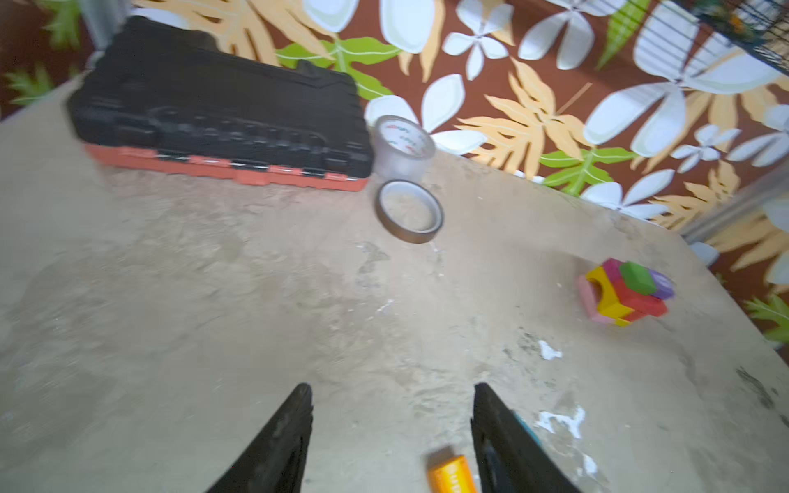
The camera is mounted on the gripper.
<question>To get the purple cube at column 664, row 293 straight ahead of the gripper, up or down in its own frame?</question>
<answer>down</answer>
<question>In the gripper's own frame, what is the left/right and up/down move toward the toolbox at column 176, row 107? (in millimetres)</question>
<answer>194 mm left and 79 mm up</answer>
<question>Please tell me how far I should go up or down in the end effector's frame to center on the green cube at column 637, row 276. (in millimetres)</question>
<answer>93 mm down</answer>
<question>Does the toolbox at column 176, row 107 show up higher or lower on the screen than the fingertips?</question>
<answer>higher</answer>
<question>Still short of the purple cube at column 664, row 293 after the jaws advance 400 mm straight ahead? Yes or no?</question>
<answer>no</answer>
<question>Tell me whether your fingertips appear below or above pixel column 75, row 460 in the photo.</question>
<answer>above</answer>
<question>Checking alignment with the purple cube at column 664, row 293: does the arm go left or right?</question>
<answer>right</answer>
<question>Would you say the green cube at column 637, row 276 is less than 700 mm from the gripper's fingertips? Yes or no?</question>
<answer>yes</answer>
